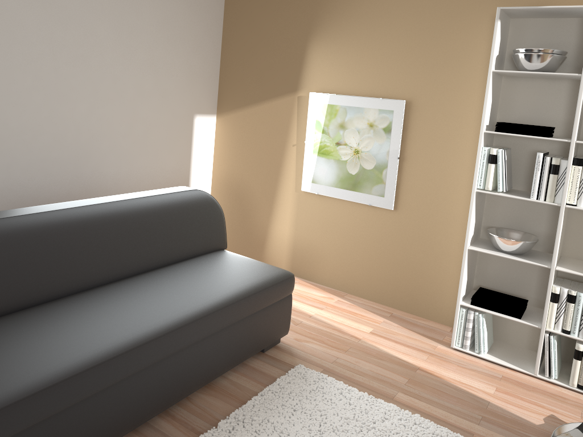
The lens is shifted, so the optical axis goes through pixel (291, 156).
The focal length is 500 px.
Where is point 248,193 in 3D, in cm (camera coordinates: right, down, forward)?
(-39, 33, 451)

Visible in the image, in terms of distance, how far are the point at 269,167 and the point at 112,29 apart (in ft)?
5.47

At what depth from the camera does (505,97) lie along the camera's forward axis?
129 inches

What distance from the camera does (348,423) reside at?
2.35m

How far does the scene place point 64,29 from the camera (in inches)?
131

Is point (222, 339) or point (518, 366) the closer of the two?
point (222, 339)

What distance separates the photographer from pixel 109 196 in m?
2.93

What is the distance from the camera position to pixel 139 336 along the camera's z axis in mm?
2099

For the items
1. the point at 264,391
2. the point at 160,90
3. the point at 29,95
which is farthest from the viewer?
the point at 160,90

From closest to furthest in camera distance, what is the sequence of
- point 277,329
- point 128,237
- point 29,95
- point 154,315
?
1. point 154,315
2. point 128,237
3. point 277,329
4. point 29,95

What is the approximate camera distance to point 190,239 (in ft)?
10.1

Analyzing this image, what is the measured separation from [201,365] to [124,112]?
2.10 m

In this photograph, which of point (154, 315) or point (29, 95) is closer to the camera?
point (154, 315)

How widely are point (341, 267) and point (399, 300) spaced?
1.71 ft

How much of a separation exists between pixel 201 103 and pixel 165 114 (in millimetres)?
426

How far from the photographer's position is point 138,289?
2544 mm

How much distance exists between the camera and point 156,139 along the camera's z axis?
410cm

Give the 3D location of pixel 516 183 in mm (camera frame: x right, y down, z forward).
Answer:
(1461, 175, 3259)

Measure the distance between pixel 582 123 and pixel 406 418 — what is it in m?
1.99

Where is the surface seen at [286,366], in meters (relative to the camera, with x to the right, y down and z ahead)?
(-0.03, 1.19, 2.85)

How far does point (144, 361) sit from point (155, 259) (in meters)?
0.82

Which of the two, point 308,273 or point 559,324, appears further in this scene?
point 308,273

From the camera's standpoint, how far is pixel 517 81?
322 cm
